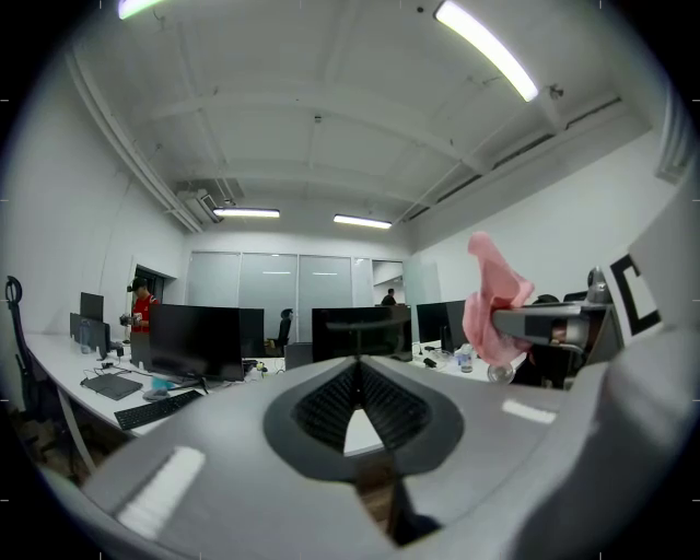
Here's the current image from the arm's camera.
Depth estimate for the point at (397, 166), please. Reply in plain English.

The depth is 2.61 meters.

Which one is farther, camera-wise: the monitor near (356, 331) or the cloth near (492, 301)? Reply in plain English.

My answer is the monitor.

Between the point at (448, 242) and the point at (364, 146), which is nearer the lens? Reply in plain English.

That's the point at (364, 146).

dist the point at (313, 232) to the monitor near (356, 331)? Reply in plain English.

That's roughly 3.10 meters.

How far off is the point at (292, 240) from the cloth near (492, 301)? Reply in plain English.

That's roughly 3.62 meters.

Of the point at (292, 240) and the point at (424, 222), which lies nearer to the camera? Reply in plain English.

That would be the point at (292, 240).

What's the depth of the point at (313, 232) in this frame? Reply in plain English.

3.54 meters.

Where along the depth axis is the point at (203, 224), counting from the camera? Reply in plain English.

That's 2.81 meters.

